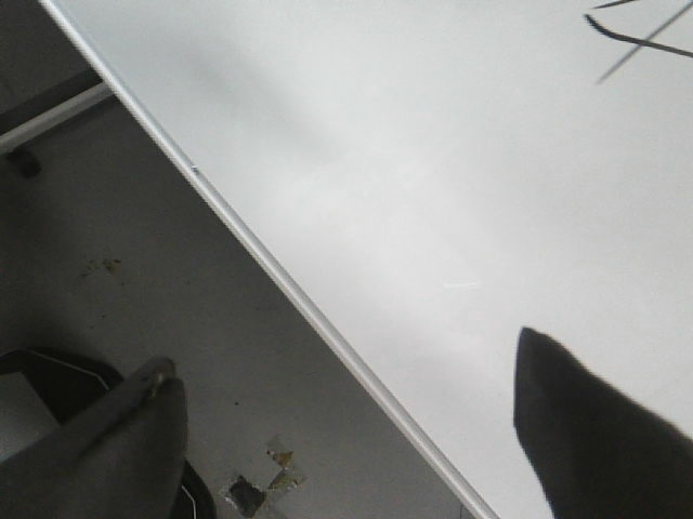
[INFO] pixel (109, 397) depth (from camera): 0.093m
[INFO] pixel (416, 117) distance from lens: 0.335m
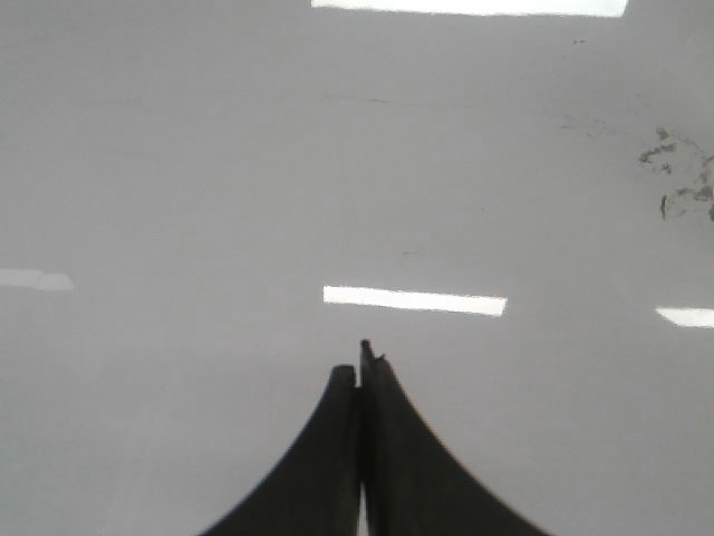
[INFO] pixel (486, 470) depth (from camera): 0.324m
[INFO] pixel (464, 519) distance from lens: 0.062m
